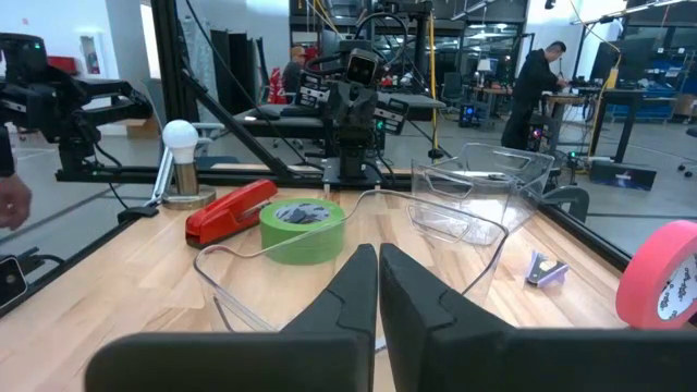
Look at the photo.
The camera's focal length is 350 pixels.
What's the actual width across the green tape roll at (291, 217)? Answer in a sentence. The real-world width of the green tape roll at (291, 217) is close to 112 mm.
